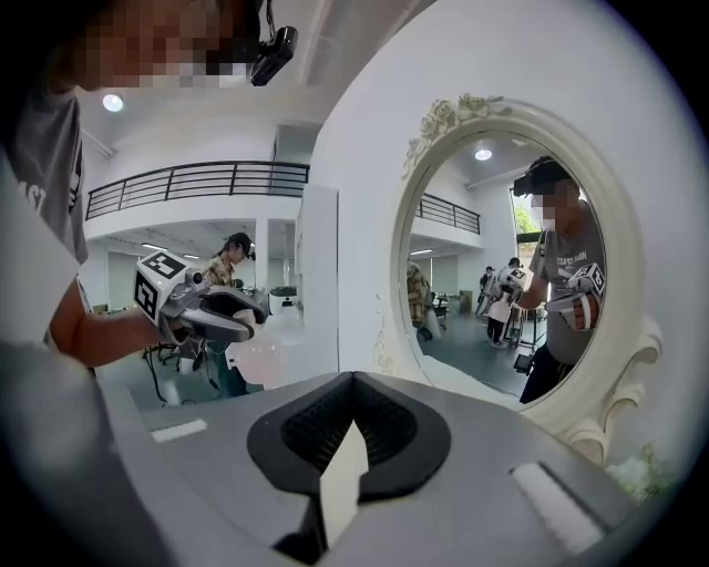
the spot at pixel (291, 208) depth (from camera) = 2.91 metres.
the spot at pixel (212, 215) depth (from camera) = 2.43 metres.
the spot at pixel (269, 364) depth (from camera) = 0.21 metres.
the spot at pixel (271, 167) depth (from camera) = 2.87 metres.
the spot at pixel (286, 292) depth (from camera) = 2.35 metres.
